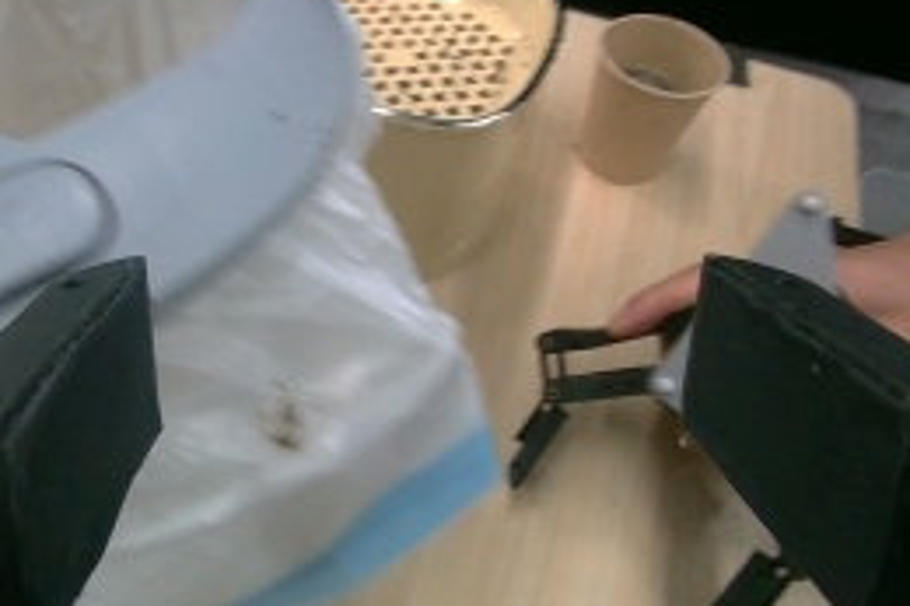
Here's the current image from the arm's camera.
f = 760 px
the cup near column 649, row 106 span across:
6.1 centimetres
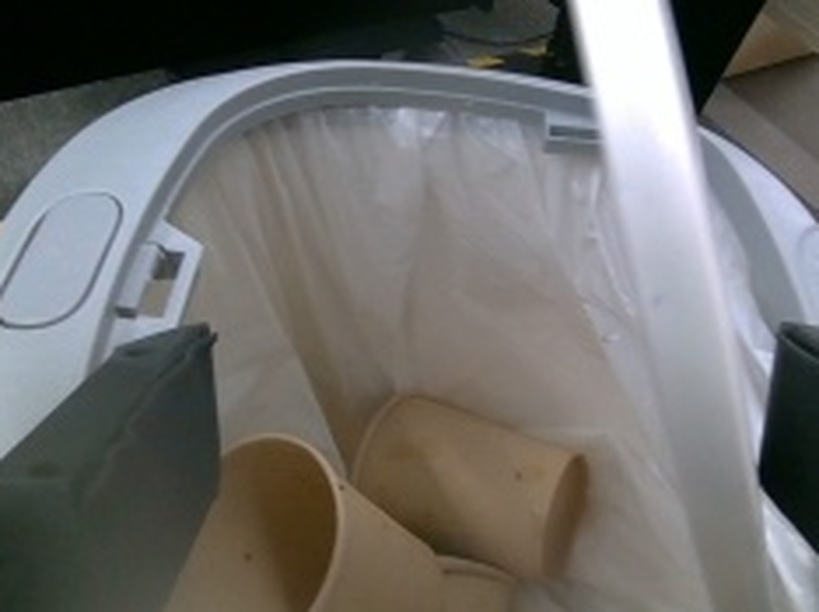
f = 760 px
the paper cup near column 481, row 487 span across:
5.3 centimetres
